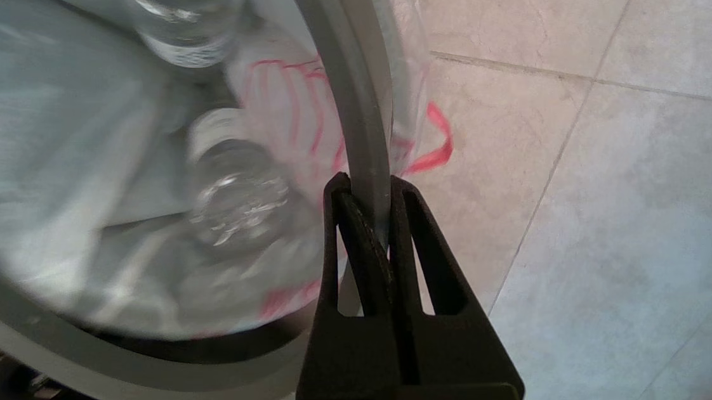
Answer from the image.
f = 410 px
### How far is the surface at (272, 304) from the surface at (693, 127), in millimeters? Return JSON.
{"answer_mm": 482}

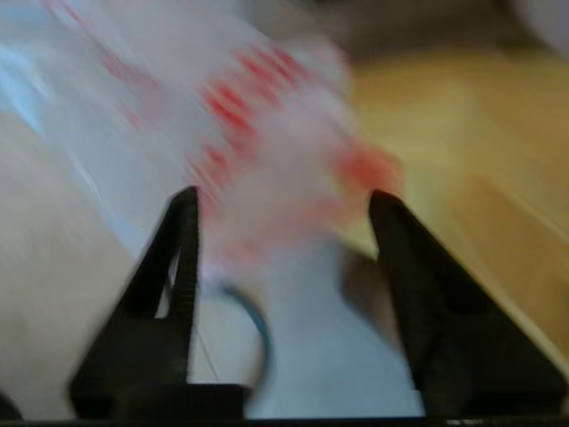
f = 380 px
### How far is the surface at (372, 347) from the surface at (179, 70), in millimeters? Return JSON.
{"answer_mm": 506}

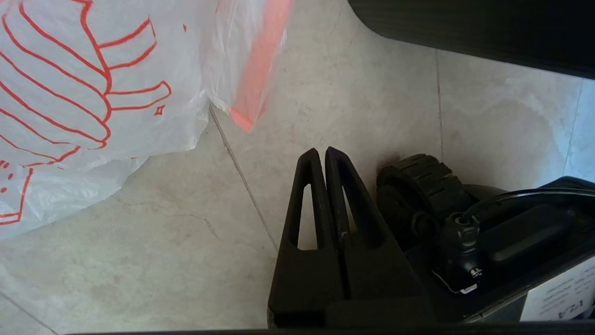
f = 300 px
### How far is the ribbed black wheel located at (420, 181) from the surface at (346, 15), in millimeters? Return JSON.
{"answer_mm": 210}

